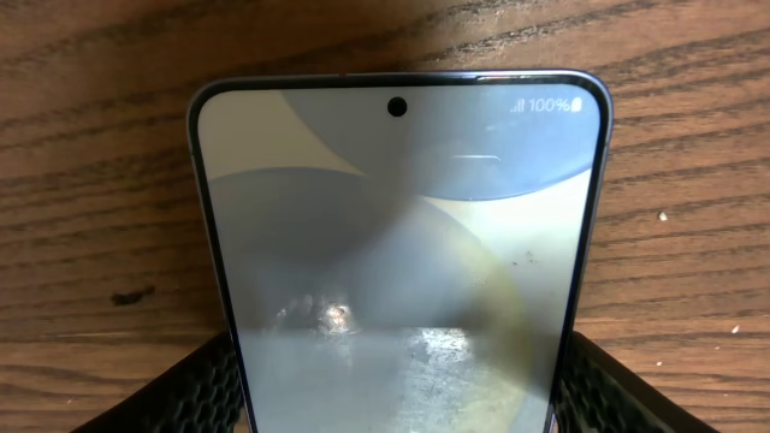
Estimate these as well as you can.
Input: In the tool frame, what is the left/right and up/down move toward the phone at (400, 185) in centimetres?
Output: For the TCP to aim directly at the phone at (400, 185), the required in-plane correction is 0.3 centimeters to the right and 4.6 centimeters up.
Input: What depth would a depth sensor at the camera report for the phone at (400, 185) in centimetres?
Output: The phone at (400, 185) appears at a camera distance of 7.2 centimeters.
